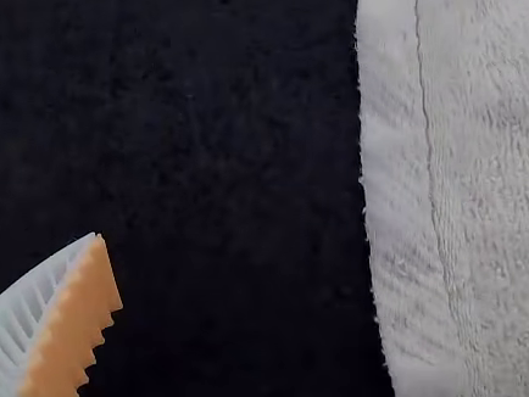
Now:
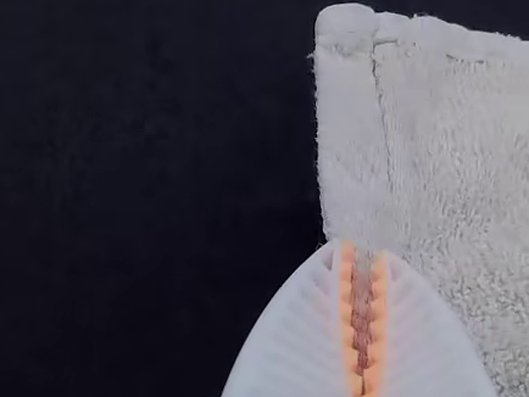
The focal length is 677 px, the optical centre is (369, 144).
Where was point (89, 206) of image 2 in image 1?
[140, 28]
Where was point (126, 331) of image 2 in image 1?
[165, 181]
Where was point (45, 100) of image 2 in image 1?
out of view
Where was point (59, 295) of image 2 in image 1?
[83, 134]
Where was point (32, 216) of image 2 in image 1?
[65, 40]
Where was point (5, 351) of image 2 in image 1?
[2, 206]
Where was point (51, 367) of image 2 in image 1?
[58, 227]
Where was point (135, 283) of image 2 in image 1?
[187, 119]
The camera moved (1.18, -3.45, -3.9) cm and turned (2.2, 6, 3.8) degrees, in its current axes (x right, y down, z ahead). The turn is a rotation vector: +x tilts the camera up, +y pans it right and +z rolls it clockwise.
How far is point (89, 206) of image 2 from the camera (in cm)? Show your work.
Match in image 1: (140, 28)
Lens distortion: too large to triangulate
Depth: about 17.7 cm
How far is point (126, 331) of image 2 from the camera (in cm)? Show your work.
Match in image 1: (165, 181)
Lens distortion: too large to triangulate
Depth: about 16.3 cm
